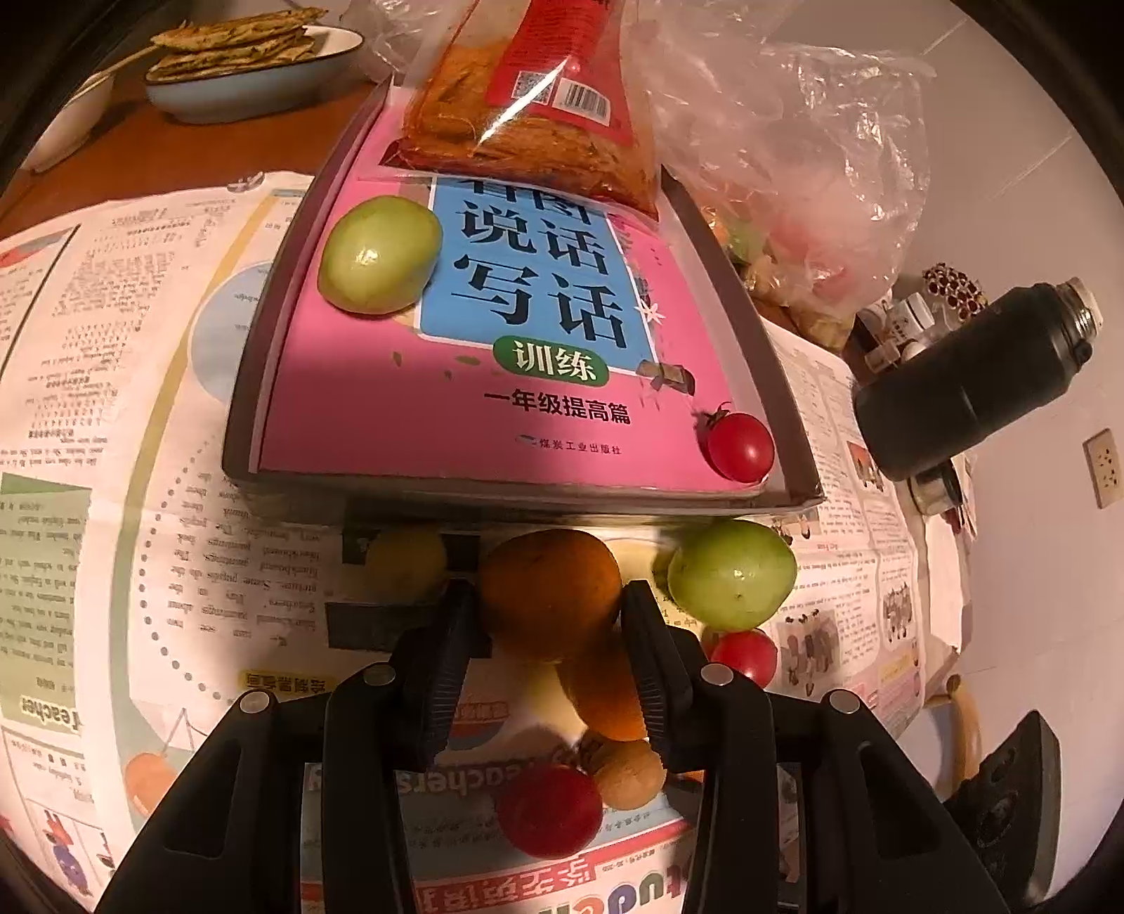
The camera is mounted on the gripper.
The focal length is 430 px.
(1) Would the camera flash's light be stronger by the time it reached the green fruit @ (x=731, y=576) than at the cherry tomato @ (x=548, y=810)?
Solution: No.
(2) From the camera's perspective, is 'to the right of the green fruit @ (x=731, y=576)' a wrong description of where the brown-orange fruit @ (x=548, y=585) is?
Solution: Yes.
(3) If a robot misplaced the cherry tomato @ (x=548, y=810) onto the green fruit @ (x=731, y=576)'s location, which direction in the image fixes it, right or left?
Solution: Left.
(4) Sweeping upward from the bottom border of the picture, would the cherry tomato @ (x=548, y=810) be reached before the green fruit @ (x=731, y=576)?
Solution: Yes.
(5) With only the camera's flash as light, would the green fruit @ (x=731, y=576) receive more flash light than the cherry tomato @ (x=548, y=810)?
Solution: No.
